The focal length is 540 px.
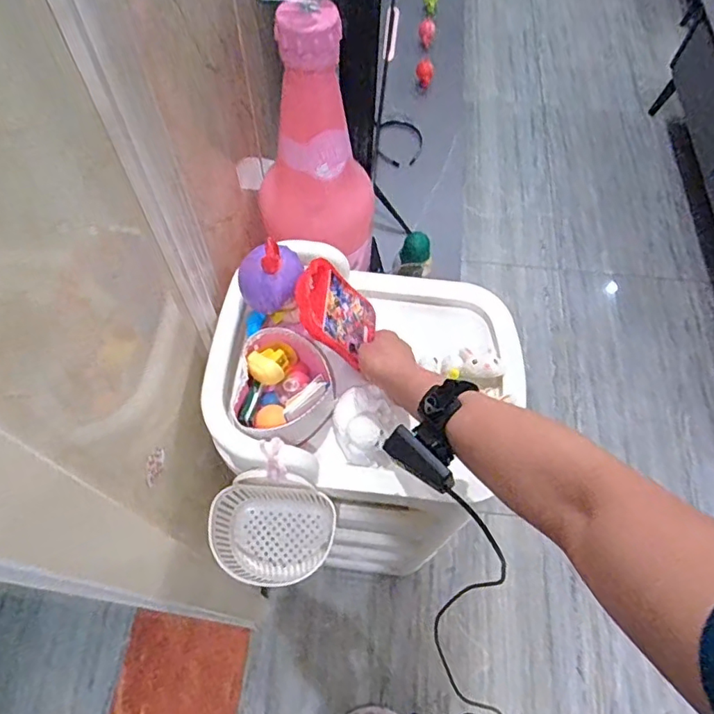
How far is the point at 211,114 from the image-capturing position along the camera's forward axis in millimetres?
623

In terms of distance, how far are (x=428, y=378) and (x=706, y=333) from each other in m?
1.544

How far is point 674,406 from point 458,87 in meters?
1.124

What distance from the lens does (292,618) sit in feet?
4.084

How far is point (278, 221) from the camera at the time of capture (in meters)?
0.790

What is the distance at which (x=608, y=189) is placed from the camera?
77.75 inches

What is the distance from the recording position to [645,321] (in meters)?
1.712

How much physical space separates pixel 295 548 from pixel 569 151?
76.15 inches

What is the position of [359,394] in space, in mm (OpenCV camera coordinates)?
(3, 45, 664)

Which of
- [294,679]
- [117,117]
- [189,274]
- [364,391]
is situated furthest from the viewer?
[294,679]

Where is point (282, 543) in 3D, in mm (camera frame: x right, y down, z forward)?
(-92, 230, 673)

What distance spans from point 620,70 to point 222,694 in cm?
276.7

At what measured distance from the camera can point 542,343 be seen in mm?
1656

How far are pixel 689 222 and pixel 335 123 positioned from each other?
1746 millimetres

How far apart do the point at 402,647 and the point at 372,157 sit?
1.177 m

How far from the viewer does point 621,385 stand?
1589 millimetres

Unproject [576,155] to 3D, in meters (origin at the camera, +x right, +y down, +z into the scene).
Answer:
(0.827, -0.759, 2.049)

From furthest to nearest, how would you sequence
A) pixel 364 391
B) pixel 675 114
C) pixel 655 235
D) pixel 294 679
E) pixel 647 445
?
pixel 675 114 > pixel 655 235 > pixel 647 445 > pixel 294 679 > pixel 364 391

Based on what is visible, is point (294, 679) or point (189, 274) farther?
point (294, 679)

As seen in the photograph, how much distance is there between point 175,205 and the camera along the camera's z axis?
49.8 cm

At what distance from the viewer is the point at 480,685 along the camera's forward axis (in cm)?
120.9

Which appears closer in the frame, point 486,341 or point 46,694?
point 486,341

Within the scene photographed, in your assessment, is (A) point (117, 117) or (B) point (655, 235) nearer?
(A) point (117, 117)
